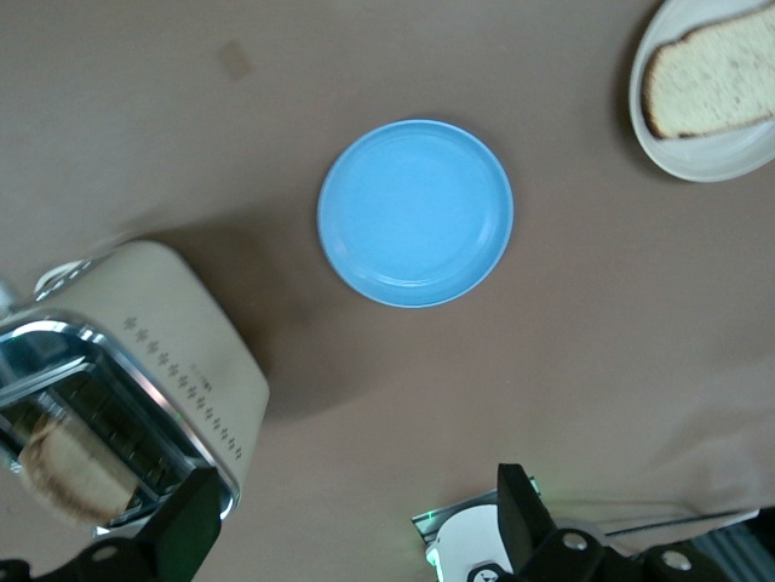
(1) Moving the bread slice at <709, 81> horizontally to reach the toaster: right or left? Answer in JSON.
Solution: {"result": "left"}
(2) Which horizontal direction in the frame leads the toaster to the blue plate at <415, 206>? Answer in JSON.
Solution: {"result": "right"}
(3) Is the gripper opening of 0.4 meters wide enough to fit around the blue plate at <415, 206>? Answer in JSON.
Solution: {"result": true}
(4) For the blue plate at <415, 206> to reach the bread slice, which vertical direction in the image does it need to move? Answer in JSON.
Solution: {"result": "up"}
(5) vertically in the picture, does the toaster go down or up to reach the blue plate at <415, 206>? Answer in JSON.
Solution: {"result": "up"}
